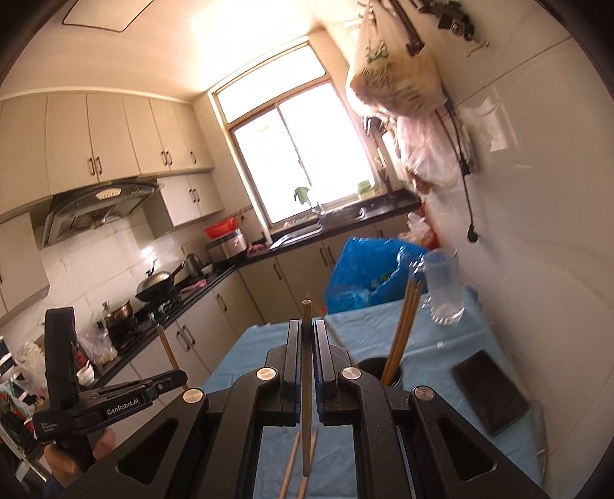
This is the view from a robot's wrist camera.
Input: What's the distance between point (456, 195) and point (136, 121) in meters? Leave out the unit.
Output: 2.1
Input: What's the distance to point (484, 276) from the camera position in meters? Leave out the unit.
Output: 0.6
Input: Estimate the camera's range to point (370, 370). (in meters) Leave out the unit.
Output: 0.3
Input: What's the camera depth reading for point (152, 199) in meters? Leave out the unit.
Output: 1.6
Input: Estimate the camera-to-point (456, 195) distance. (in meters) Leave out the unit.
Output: 0.6
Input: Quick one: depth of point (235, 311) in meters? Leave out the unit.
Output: 1.7
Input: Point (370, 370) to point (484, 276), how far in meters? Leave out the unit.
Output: 0.5
